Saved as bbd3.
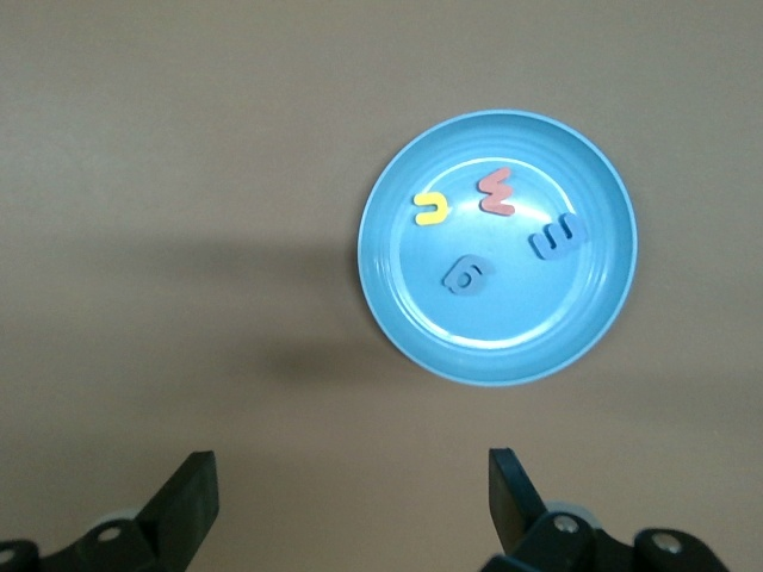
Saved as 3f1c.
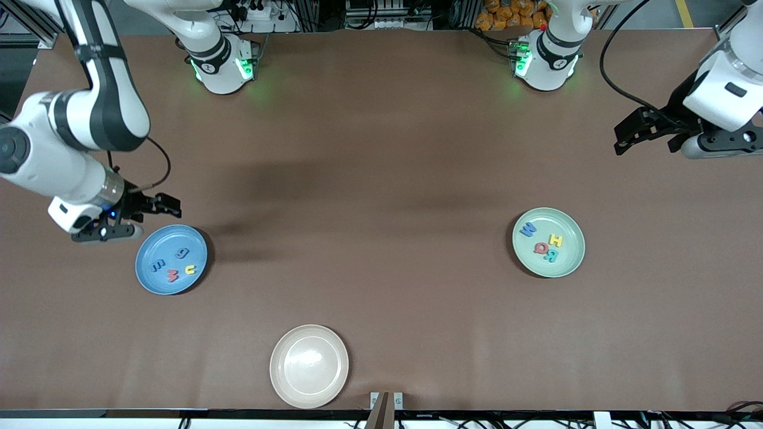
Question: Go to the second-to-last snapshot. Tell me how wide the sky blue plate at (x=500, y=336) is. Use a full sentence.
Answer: Width-wise, the sky blue plate at (x=500, y=336) comes in at 19.7 centimeters.

